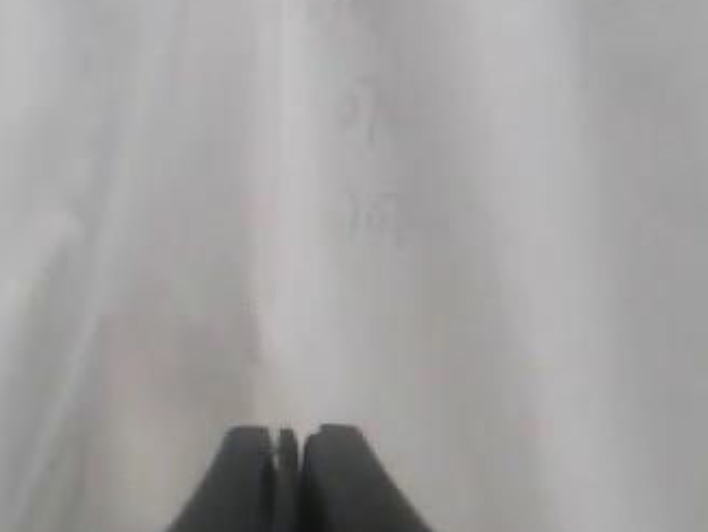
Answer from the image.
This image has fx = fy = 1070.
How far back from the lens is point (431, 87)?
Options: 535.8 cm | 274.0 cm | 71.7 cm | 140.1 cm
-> 71.7 cm
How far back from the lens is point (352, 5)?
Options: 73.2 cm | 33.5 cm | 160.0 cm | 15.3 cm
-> 73.2 cm
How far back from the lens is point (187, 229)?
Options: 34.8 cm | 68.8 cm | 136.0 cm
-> 68.8 cm
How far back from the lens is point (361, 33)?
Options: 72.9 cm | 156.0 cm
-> 72.9 cm
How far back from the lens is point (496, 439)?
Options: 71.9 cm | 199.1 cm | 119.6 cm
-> 71.9 cm
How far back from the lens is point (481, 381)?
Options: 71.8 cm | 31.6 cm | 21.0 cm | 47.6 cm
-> 71.8 cm
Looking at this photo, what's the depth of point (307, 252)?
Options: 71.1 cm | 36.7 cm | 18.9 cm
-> 71.1 cm
